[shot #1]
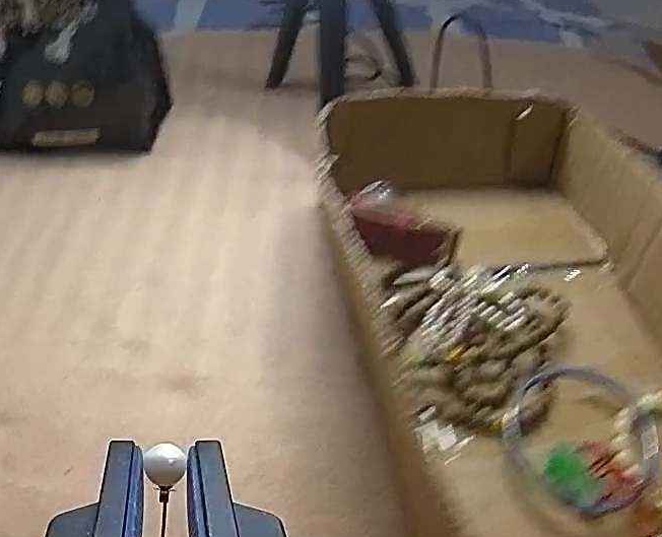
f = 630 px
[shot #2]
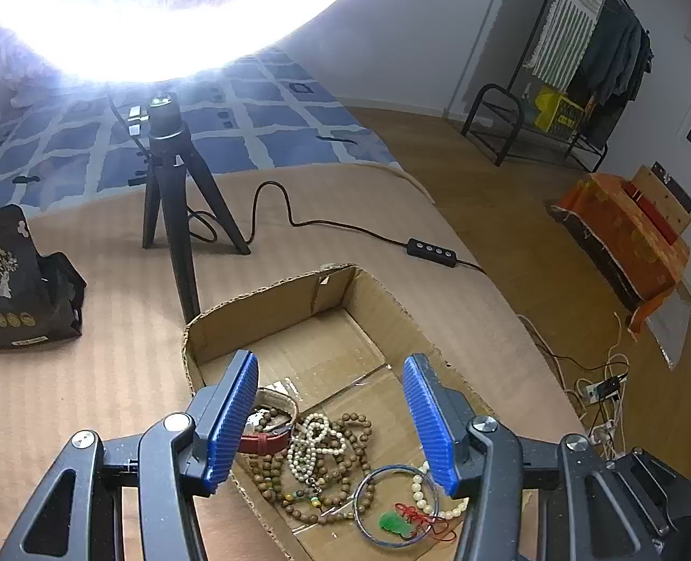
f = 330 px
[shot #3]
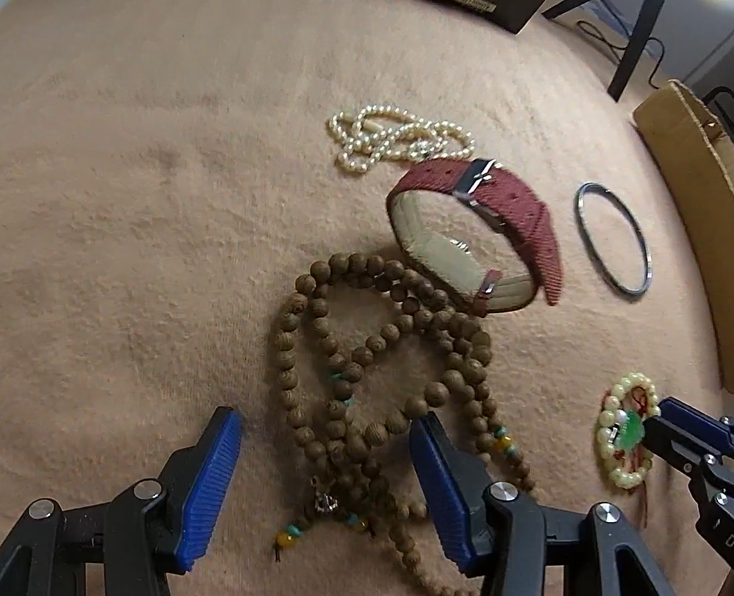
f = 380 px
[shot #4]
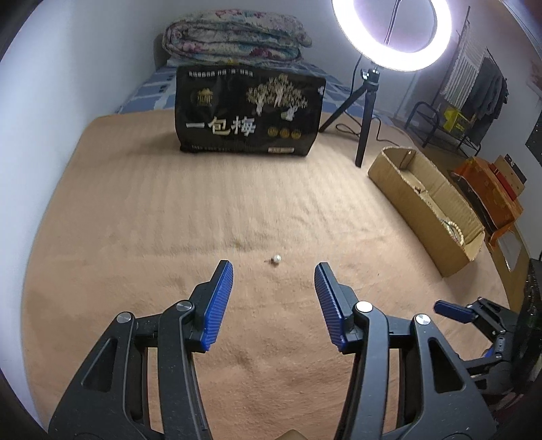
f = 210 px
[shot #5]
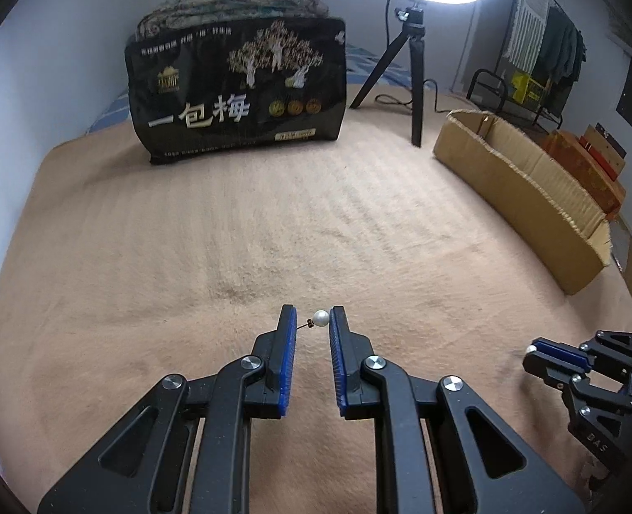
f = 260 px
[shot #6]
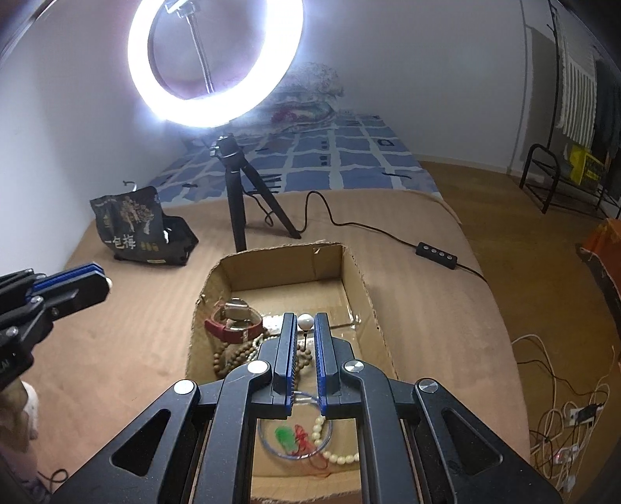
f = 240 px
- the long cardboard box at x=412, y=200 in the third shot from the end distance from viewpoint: 29 centimeters
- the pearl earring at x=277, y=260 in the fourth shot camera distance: 23 centimeters
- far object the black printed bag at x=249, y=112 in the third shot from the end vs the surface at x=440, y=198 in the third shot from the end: The surface at x=440, y=198 in the third shot from the end
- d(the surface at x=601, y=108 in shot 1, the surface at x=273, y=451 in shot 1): 43 centimeters
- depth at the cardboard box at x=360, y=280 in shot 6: 25 centimeters
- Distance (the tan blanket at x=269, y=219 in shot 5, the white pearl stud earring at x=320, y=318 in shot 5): 11 centimeters
